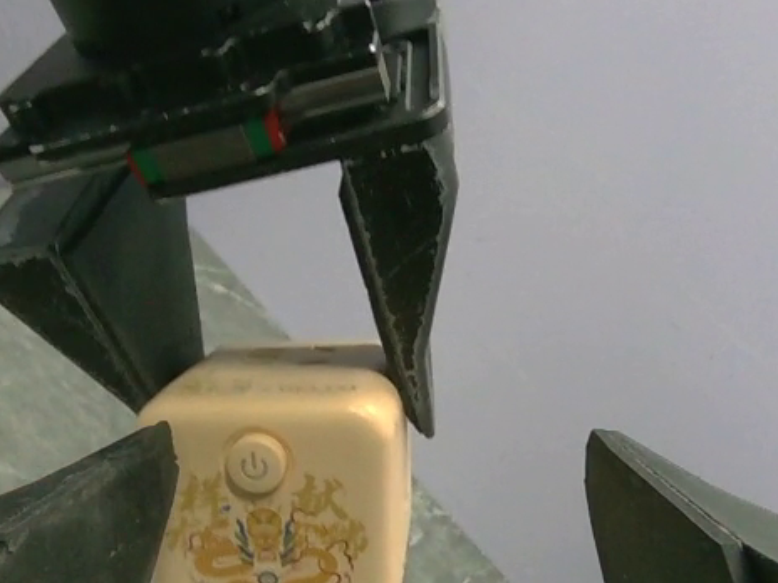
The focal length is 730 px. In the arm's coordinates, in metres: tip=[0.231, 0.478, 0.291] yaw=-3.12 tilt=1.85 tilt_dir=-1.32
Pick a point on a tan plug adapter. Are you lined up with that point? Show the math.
Tan plug adapter: at (284, 416)
Where the gripper would land if lowered vertically: (347, 481)
Error right in the picture: about -0.018 m
Error up in the picture: about 0.005 m
Picture right, in the arm's axes = (cos(yaw), sin(yaw)) = (cos(-3.12), sin(-3.12)) = (-1.000, -0.022)
Picture up, in the arm's axes = (-sin(yaw), cos(yaw)) = (0.022, -1.000)
Move = error right * picture right + error up * picture up = -0.018 * (-1.000, -0.022) + 0.005 * (0.022, -1.000) = (0.018, -0.005) m
Goal = tip + move = (0.231, 0.478) + (0.018, -0.005) = (0.249, 0.473) m
Length of the move = sqrt(0.018^2 + (-0.005)^2) = 0.019 m
Lined up (within 0.02 m)? 0.019 < 0.02, so yes
